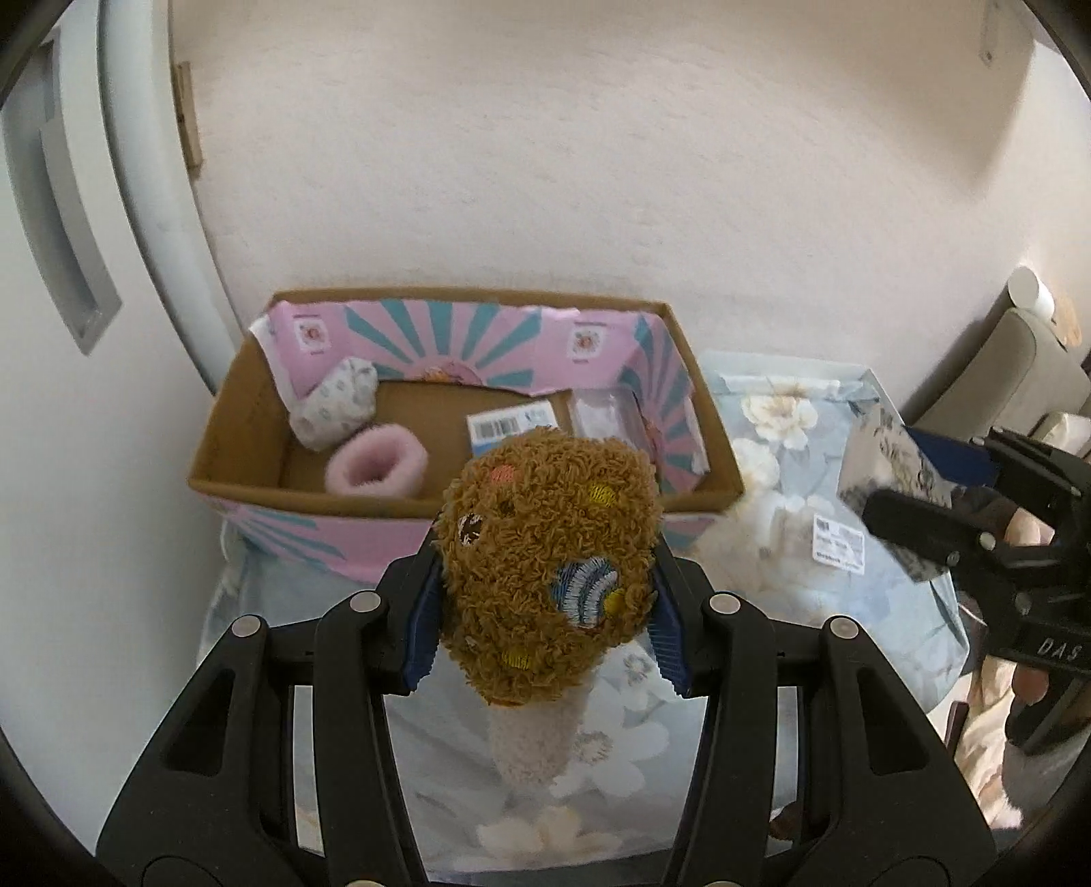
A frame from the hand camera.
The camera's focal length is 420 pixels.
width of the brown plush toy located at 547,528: 5 centimeters.
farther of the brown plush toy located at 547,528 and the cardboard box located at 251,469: The cardboard box.
